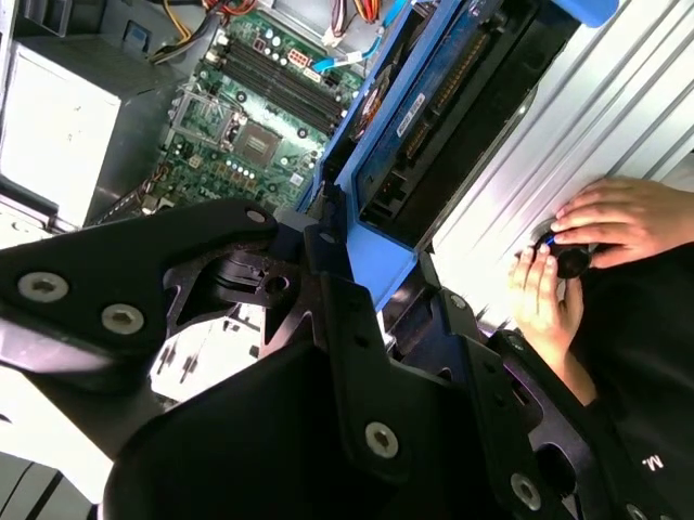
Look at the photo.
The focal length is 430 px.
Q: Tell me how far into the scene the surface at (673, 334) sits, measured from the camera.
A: 683 mm.
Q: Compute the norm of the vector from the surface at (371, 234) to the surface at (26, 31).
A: 348 mm.
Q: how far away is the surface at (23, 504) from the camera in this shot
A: 1073 mm.
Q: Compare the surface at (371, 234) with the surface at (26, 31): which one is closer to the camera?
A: The surface at (371, 234).
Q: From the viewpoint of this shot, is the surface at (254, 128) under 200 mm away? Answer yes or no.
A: No.
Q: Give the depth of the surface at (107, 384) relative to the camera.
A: 64 mm.
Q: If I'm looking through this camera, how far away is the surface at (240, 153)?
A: 487 mm.
